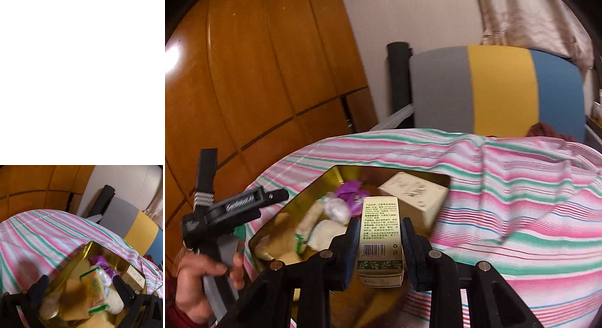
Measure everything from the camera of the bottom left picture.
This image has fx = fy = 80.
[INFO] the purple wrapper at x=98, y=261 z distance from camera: 23 cm.
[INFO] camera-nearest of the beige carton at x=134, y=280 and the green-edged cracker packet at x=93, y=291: The green-edged cracker packet.
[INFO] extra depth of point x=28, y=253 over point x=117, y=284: 12 cm.
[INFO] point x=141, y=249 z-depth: 76 cm.
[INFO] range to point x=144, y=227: 69 cm.
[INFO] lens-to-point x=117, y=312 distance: 11 cm.
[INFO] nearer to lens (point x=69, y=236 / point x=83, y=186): Point x=69, y=236.
